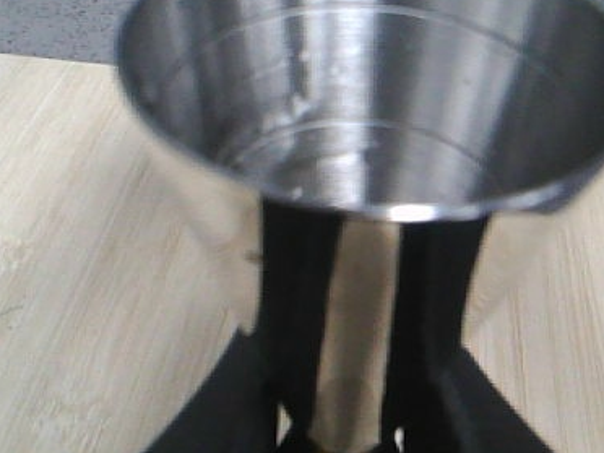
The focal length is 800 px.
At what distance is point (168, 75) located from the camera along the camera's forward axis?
81mm

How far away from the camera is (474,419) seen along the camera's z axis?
0.089 m

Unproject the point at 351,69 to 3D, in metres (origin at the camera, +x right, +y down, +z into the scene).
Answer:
(0.006, -0.018, 0.093)

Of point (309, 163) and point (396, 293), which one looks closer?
point (396, 293)

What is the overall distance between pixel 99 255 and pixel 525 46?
18.0 centimetres

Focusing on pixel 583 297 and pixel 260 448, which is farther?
pixel 583 297

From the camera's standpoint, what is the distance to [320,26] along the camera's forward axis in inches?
3.55

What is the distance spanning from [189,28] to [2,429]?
0.486ft

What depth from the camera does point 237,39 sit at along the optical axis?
0.088 metres

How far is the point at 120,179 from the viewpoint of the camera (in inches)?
10.38

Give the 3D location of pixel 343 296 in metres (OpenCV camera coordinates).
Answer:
(0.003, 0.006, 0.067)

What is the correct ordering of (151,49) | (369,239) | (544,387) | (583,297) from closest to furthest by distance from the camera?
(369,239) → (151,49) → (544,387) → (583,297)

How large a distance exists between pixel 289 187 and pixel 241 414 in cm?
2.6

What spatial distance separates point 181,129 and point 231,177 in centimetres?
2.7

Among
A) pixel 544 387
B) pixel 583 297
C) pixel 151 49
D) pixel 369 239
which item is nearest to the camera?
pixel 369 239

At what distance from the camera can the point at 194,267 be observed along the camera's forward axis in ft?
0.779

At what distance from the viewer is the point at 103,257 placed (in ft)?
0.788

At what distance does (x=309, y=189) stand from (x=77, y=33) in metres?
0.296

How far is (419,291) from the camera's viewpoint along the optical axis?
0.215ft

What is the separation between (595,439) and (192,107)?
0.506ft

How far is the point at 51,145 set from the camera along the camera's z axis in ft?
0.905

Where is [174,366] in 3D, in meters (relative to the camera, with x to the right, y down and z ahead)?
(-0.033, 0.036, 0.214)
